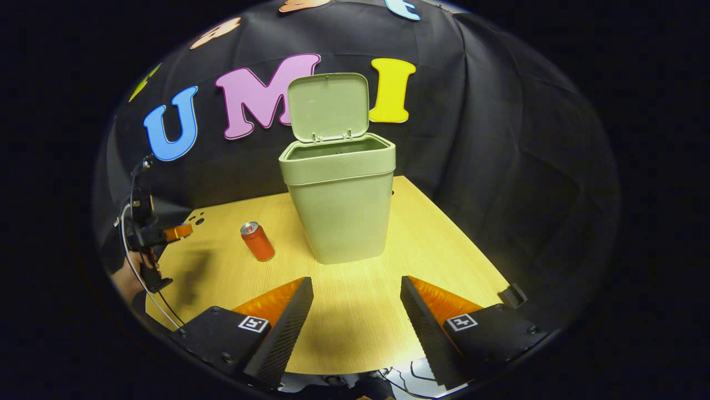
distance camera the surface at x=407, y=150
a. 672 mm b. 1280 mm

a.

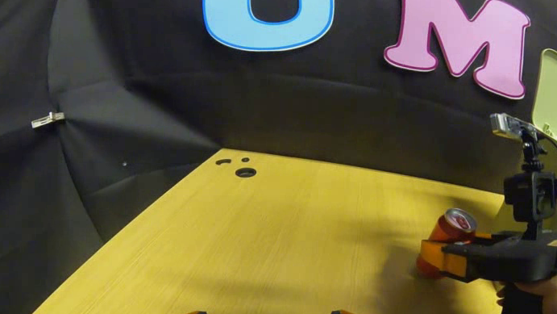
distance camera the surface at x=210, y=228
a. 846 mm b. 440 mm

b.

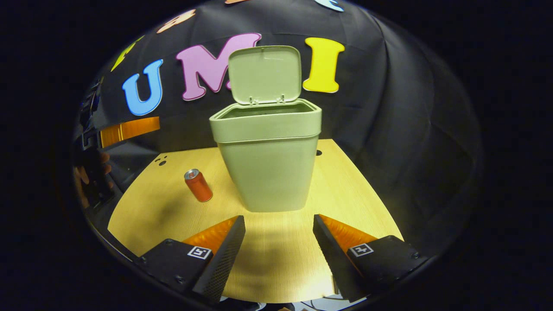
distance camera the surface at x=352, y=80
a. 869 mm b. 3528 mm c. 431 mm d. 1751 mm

c.

